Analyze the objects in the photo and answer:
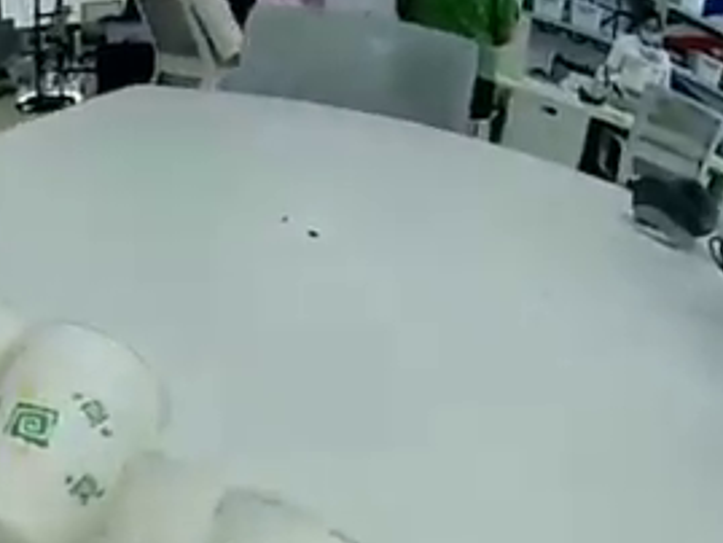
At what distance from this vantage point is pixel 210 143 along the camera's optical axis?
693 millimetres

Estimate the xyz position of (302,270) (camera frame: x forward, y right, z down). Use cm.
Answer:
(41.5, -4.3, -0.1)

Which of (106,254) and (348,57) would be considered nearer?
(106,254)

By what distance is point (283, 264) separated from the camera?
417mm

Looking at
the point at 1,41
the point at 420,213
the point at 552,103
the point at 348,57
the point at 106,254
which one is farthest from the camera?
the point at 1,41

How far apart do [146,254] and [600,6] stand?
17.172ft

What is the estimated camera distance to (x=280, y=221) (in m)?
0.49

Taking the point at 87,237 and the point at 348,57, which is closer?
the point at 87,237

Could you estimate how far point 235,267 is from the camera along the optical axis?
0.40 metres

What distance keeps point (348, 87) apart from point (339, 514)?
89.5 cm

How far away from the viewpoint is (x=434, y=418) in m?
0.29

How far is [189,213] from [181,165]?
14.3 cm

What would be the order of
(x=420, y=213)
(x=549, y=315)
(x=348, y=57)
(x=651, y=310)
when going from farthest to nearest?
1. (x=348, y=57)
2. (x=420, y=213)
3. (x=651, y=310)
4. (x=549, y=315)

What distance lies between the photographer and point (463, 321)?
39.4 centimetres

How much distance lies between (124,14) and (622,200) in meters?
4.59

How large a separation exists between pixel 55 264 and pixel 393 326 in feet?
0.80

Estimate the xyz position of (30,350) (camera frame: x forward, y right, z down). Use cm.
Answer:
(18.4, -12.2, 2.7)

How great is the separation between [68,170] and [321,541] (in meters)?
0.55

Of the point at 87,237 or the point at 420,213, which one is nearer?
the point at 87,237

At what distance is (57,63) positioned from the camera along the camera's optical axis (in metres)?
4.22

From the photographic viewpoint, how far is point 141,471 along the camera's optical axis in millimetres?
220

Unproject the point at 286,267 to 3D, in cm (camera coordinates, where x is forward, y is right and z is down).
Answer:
(41.4, -5.5, -0.3)

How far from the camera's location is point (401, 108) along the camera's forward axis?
3.270ft
